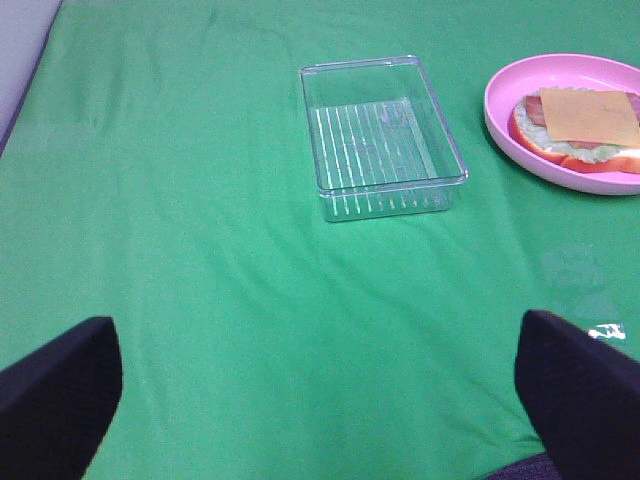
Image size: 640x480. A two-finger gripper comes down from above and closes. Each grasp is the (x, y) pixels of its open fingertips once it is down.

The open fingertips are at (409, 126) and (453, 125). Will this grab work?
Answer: Yes

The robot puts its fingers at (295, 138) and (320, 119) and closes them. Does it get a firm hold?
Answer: No

